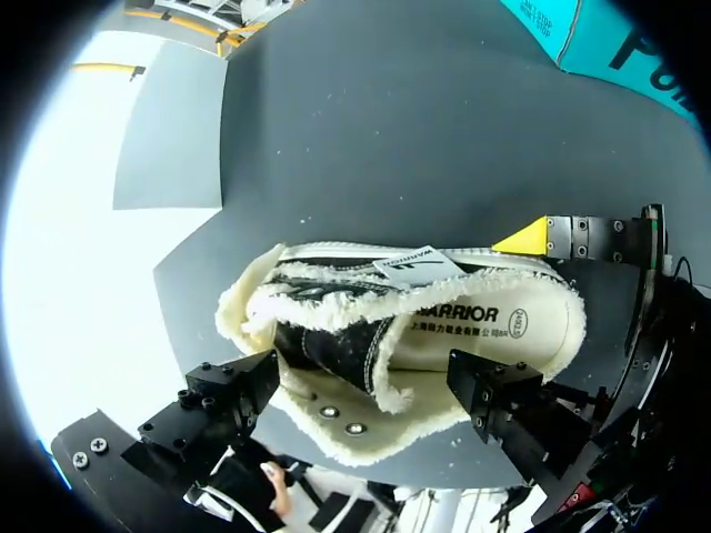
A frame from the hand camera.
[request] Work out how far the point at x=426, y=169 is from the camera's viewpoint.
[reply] 144 millimetres.
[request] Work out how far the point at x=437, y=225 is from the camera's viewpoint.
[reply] 148 millimetres.
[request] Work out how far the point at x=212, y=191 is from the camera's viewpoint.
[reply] 225 millimetres.
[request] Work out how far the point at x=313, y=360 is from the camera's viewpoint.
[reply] 126 millimetres.
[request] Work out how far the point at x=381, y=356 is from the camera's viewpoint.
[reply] 91 millimetres.
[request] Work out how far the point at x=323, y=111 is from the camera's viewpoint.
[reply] 167 millimetres.
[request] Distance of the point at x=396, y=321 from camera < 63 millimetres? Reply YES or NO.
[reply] NO.
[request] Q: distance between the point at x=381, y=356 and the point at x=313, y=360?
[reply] 53 millimetres.
